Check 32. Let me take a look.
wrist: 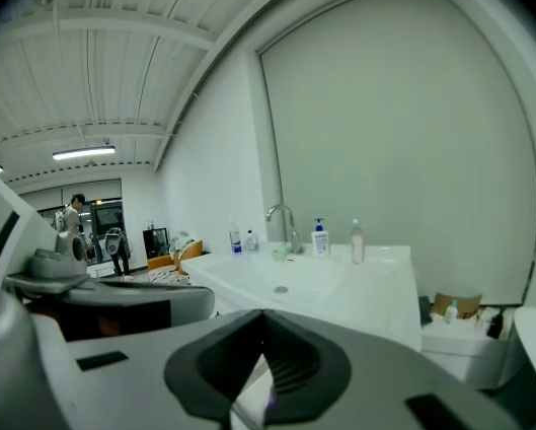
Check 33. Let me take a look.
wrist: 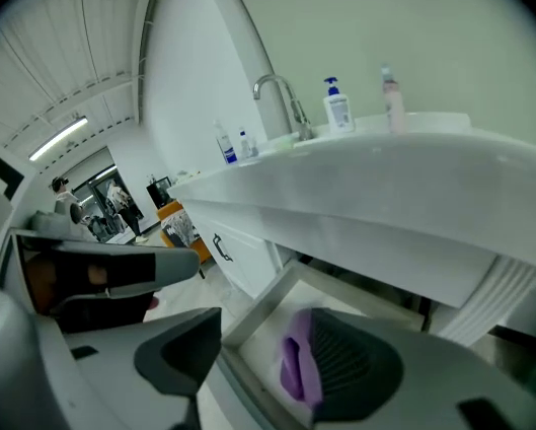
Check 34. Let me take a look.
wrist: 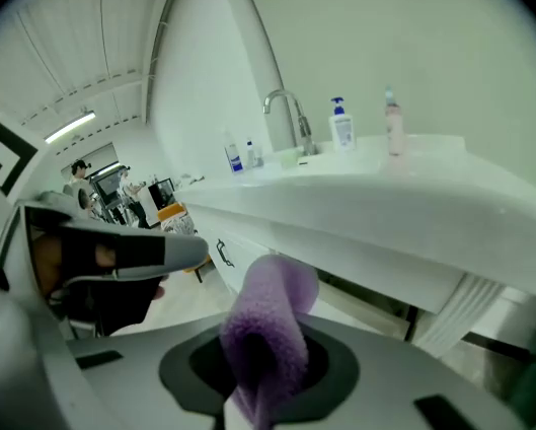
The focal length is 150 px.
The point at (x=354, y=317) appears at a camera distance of 23.3 centimetres.
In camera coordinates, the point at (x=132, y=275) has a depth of 6.6 centimetres.
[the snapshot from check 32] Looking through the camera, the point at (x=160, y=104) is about 181.2 centimetres away.
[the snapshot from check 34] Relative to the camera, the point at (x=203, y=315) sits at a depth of 88.9 centimetres.
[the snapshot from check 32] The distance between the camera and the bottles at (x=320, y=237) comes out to 63.2 centimetres.
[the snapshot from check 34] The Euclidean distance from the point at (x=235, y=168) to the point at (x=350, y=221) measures 74.5 centimetres.
